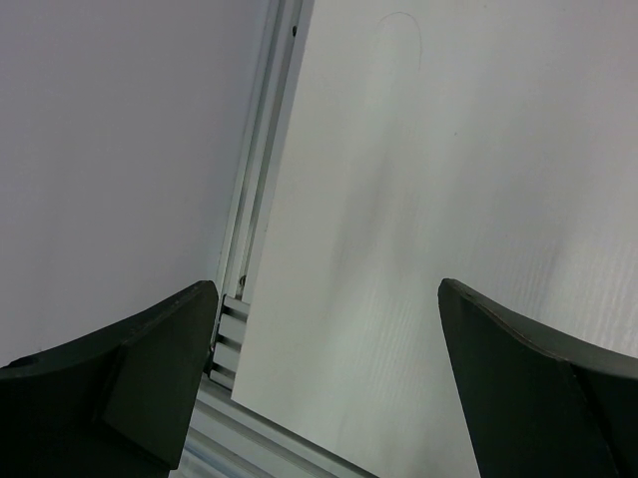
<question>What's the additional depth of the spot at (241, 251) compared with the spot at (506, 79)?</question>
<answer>It's 11.9 cm farther away.</answer>
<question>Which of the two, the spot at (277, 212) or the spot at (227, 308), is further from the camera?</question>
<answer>I'd go with the spot at (227, 308).</answer>
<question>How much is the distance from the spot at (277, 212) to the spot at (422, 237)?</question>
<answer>Somewhere around 12.5 cm.</answer>
